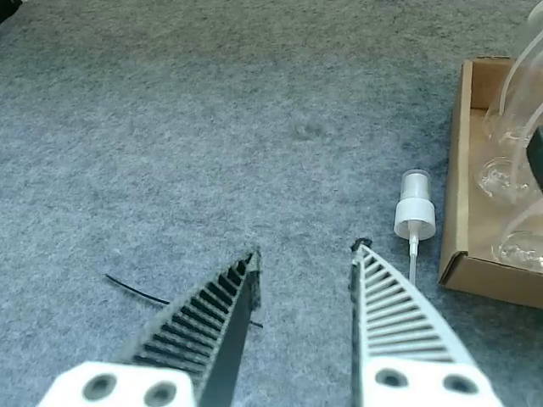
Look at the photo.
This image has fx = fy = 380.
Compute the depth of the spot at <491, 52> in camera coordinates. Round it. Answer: 0.32 m
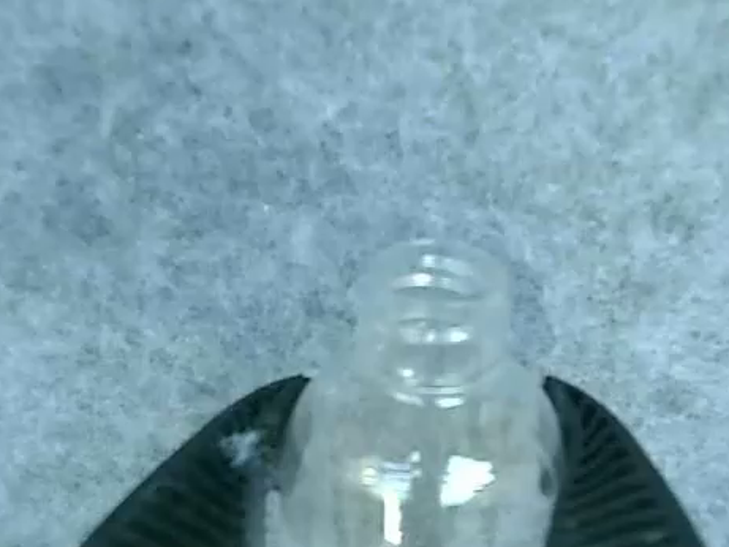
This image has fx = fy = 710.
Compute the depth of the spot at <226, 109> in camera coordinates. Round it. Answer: 0.11 m
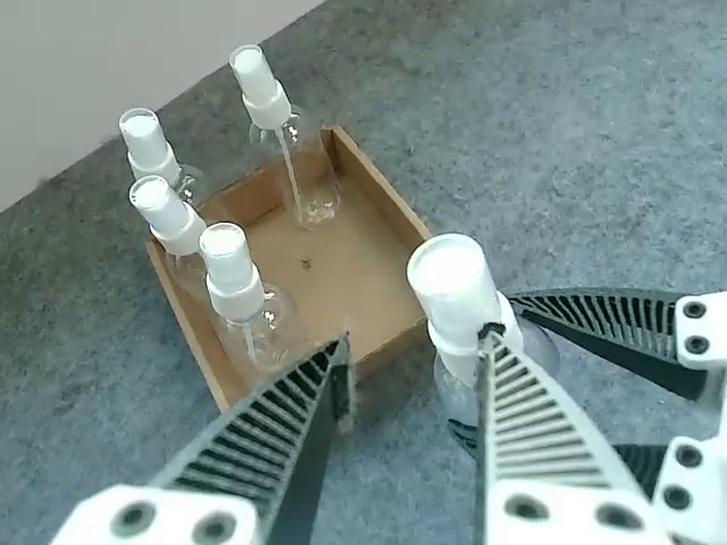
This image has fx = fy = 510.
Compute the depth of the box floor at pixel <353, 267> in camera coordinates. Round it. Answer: 0.35 m
